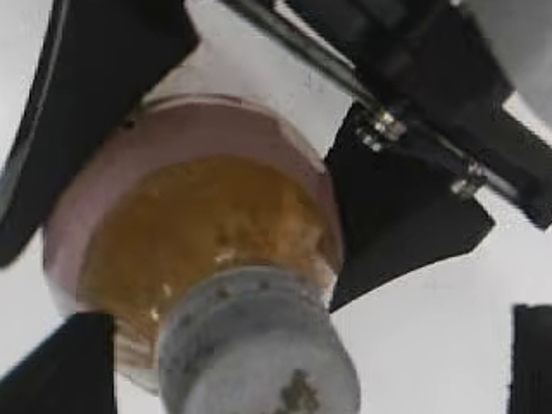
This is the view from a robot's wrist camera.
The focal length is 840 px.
vertical error from the tool axis to the cap located at (259,378), wrist view (inches; positive means up):
-0.2
the bottle located at (204,223) observed depth (inches):
6.2
the bottle located at (204,223) alignment move from the tool axis (inches; positive means right and up):
[-0.8, 0.1]
gripper approach offset of the cap located at (259,378) (inches):
0.3
